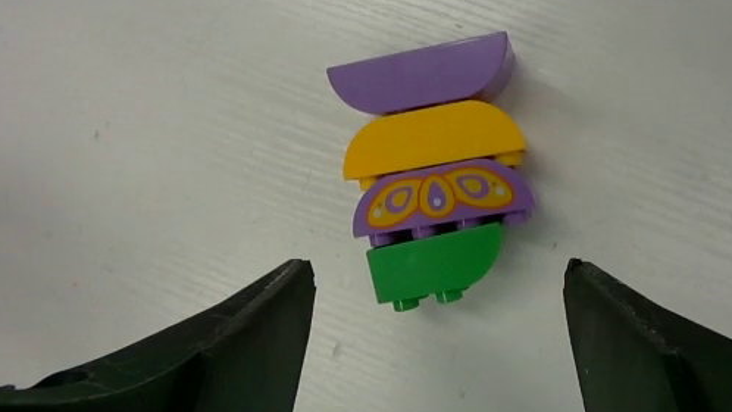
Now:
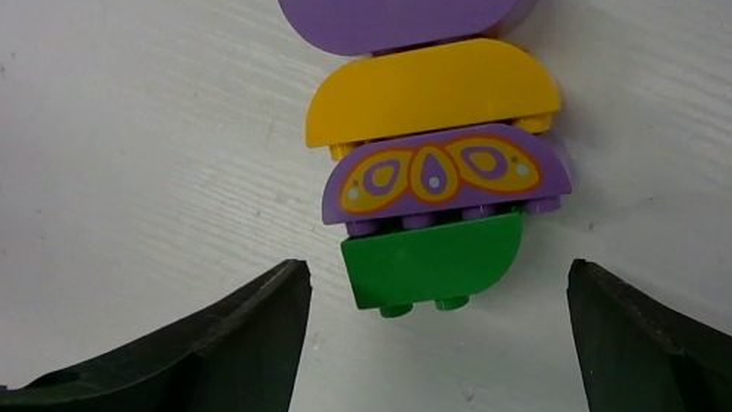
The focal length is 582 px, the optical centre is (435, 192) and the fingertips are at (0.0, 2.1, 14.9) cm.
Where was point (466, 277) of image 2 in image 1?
[460, 273]
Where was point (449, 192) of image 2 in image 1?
[447, 208]
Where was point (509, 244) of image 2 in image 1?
[492, 247]
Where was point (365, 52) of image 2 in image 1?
[387, 111]
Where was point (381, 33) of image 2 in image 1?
[399, 97]
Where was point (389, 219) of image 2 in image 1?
[403, 231]
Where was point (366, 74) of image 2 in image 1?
[388, 126]
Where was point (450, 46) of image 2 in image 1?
[447, 106]
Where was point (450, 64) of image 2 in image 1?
[448, 117]
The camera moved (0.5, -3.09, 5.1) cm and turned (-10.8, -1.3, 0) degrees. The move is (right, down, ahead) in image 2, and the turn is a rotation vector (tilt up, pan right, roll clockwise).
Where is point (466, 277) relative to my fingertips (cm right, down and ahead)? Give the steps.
In image 1: (460, 273)
Lens distortion: small
Without the rotation = (460, 273) rotated by (10.8, 1.3, 0) degrees = (473, 163)
Disparity in y = 163 - 277 = -114 px
Pixels from centre = 163 - 192 = -29 px
Depth = (focal length * move down - pixels from centre * move ahead) / disparity = (582 * (-3.09) - (-29) * 5.1) / (-114) = (-1798.38 - (-147.9)) / (-114) = -1650.48 / (-114) = 14.5 cm
Right of the camera = (x - centre x) * depth / focal length = (466 - 435) * 14.5 / 582 = 0.8 cm
Down from the camera = (y - centre y) * depth / focal length = (277 - 192) * 14.5 / 582 = 2.1 cm
Offset = (right, down, depth) - fingertips = (0.8, 2.1, 14.5) - (0.0, 2.1, 14.9) = (0.8, 0.0, -0.4) cm
Between the fingers? yes
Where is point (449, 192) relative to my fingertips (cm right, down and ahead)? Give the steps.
In image 1: (447, 208)
Lens distortion: small
Without the rotation = (447, 208) rotated by (10.8, 1.3, 0) degrees = (460, 97)
Disparity in y = 97 - 192 = -95 px
Pixels from centre = 97 - 192 = -95 px
Depth = (focal length * move down - pixels from centre * move ahead) / disparity = (582 * (-3.09) - (-95) * 5.1) / (-95) = (-1798.38 - (-484.5)) / (-95) = -1313.88 / (-95) = 13.8 cm
Right of the camera = (x - centre x) * depth / focal length = (449 - 435) * 13.8 / 582 = 0.3 cm
Down from the camera = (y - centre y) * depth / focal length = (192 - 192) * 13.8 / 582 = 0.0 cm
Offset = (right, down, depth) - fingertips = (0.3, 0.0, 13.8) - (0.0, 2.1, 14.9) = (0.3, -2.1, -1.1) cm
Between the fingers? no
